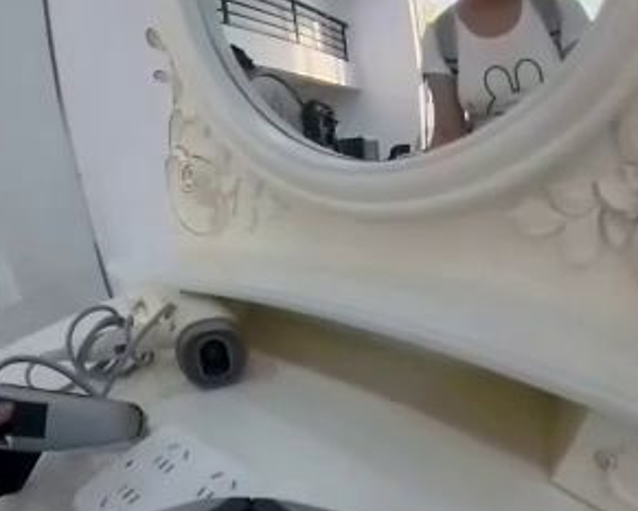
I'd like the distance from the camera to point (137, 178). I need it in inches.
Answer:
22.7
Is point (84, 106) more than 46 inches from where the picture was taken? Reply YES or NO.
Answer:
NO
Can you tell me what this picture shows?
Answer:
It shows a white dressing table with a carved mirror frame, a coiled grey cord and a white power strip on top, and a person in a white top reflected in the mirror.
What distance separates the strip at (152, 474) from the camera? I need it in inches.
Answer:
6.1
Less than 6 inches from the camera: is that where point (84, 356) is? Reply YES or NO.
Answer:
NO
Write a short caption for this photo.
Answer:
A white vanity with an ornate mirror and corded items on its top.
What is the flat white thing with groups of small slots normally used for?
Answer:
Plugging in electrical devices
